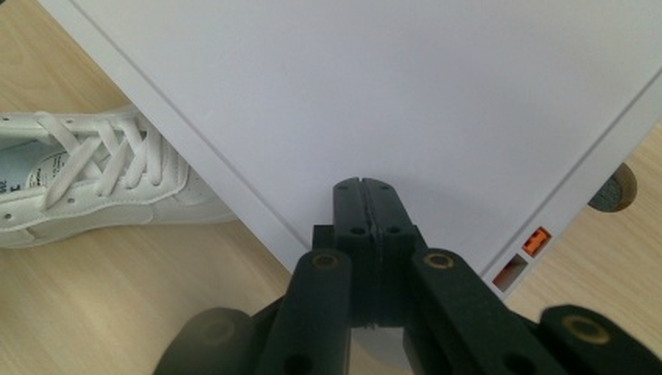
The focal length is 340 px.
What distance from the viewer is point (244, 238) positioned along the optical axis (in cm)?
28.1

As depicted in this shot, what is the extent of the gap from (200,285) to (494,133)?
0.246m

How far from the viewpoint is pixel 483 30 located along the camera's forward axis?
0.128m

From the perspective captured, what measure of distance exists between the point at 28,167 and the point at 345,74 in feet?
0.883

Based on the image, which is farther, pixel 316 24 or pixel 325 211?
pixel 316 24

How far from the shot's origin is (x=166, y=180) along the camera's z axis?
254 millimetres

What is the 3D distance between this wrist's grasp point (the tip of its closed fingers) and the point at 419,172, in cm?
2.7

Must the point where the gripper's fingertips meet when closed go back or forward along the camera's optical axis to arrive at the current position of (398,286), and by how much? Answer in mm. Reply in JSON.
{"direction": "back", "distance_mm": 34}

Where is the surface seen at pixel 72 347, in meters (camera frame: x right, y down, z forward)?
(-0.206, 0.128, 0.270)

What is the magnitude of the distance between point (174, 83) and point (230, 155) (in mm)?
36

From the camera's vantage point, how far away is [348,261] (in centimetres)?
6.7

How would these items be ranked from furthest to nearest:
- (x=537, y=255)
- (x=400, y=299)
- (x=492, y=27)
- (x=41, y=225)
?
(x=41, y=225), (x=492, y=27), (x=537, y=255), (x=400, y=299)

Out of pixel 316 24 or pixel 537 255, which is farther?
pixel 316 24

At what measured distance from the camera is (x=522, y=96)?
0.401 feet

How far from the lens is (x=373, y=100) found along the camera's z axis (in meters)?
0.124

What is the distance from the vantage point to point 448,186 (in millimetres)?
116

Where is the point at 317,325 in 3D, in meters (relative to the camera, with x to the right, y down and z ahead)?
(-0.002, 0.022, 0.053)

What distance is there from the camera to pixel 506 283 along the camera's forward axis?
0.349ft

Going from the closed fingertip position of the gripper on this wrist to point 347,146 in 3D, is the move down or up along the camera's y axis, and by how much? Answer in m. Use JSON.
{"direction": "up", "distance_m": 0.023}

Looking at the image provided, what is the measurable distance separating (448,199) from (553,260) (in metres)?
0.214

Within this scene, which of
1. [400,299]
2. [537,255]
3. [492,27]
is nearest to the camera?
[400,299]

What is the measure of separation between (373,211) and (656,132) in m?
0.337

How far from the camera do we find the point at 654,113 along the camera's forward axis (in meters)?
0.117

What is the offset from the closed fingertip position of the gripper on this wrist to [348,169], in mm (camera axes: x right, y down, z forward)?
(-2, -15, 7)

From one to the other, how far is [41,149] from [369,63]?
27.0 centimetres

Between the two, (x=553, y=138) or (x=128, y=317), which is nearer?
(x=553, y=138)

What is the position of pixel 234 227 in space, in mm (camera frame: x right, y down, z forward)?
(-79, 33, 283)
